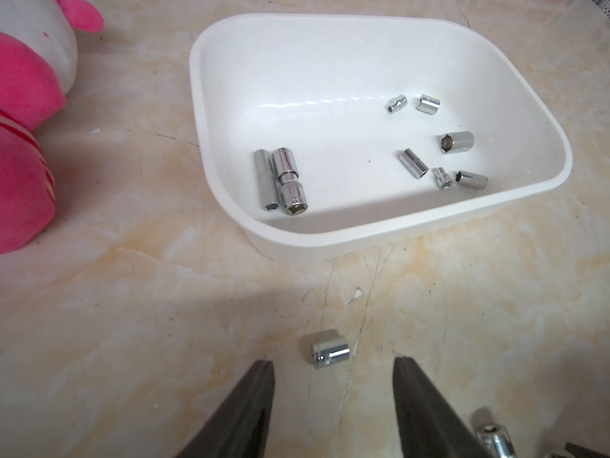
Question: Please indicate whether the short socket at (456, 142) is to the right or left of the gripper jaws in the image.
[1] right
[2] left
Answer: 1

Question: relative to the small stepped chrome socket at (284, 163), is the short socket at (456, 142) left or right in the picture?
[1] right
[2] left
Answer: 1

